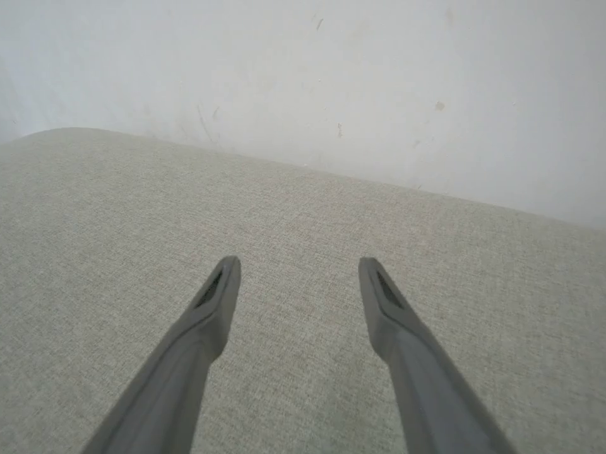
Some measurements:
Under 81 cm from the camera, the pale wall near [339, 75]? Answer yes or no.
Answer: Yes
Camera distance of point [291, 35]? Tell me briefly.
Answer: The distance from the camera to point [291, 35] is 39.0 cm.
